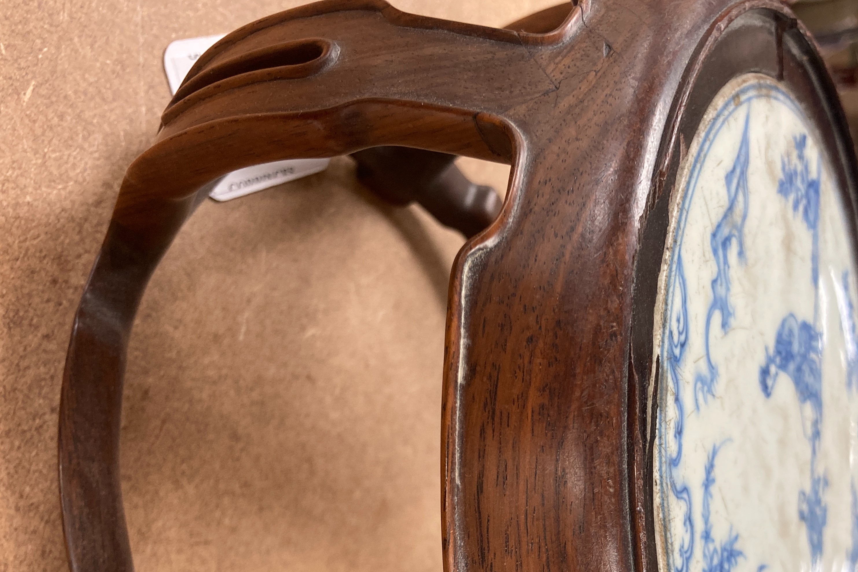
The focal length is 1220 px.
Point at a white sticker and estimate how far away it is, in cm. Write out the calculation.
Pixel: (242, 175)
Endpoints: (170, 43), (274, 186)
Size in the image = sqrt((274 - 170)^2 + (186 - 43)^2) = 177 px
Real size: about 4.4 cm
Depth = focal length * real size / size in the image = 1220 * 4.4 / 177 = 30.3 cm
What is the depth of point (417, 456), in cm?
36.3
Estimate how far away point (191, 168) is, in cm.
24.3
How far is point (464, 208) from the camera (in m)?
0.338
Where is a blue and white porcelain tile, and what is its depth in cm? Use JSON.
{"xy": [759, 436], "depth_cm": 24.6}
